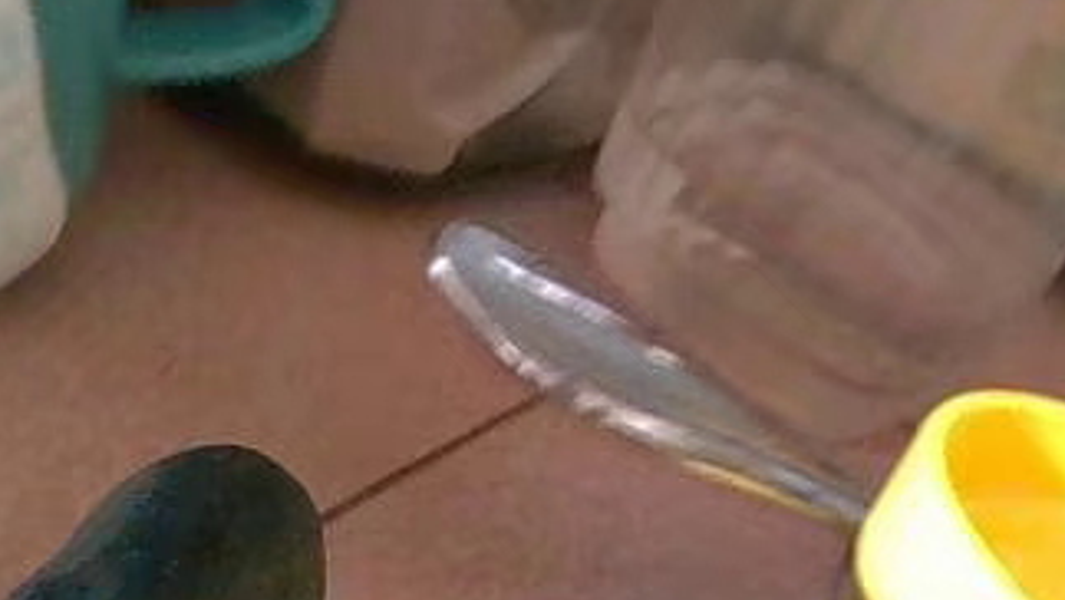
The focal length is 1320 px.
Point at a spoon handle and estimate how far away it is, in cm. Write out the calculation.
Location: (591, 364)
Opposite edges: (437, 251), (815, 516)
Size in the image = √((815 - 437)² + (516 - 251)²) = 462 px
True size ≈ 8.4 cm
Distance = focal length · true size / size in the image = 1320 · 8.4 / 462 = 24.0 cm
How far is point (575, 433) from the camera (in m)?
0.220
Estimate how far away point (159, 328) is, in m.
0.200
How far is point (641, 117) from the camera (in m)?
0.239
